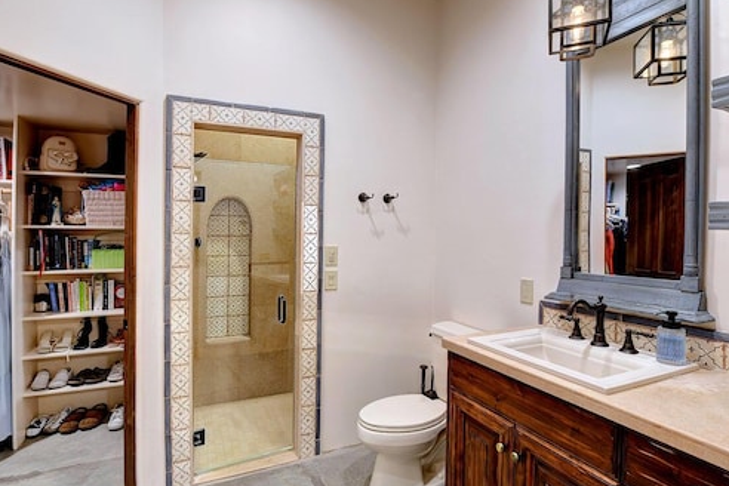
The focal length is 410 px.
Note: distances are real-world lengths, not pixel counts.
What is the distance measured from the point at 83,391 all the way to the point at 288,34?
296 cm

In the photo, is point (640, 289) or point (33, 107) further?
point (33, 107)

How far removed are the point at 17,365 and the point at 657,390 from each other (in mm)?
3599

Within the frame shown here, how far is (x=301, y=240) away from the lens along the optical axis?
8.26 ft

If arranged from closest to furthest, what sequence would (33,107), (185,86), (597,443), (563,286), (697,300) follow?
1. (597,443)
2. (697,300)
3. (563,286)
4. (185,86)
5. (33,107)

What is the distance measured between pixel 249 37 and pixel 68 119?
61.6 inches

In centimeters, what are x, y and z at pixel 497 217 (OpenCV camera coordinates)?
(75, -14, 235)

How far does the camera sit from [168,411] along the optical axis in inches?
85.5

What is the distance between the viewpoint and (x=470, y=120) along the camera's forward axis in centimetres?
258

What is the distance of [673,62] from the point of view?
1530 millimetres

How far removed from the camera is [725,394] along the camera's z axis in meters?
1.15

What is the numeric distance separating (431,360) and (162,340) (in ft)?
5.56

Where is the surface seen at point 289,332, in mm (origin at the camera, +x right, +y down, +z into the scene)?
(-521, 629, 2839)

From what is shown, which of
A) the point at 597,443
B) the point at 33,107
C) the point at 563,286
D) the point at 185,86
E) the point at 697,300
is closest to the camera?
the point at 597,443

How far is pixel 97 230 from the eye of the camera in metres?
3.21

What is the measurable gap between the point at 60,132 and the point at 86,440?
7.44ft

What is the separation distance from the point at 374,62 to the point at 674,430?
98.5 inches

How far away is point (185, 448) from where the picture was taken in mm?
2211

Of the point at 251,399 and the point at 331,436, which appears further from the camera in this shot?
the point at 251,399

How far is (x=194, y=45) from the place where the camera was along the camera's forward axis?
2269 mm

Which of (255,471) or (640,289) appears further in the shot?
(255,471)

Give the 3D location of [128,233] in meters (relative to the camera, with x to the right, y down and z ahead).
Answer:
(-1.20, -0.04, 2.09)

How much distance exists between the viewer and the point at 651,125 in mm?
1608
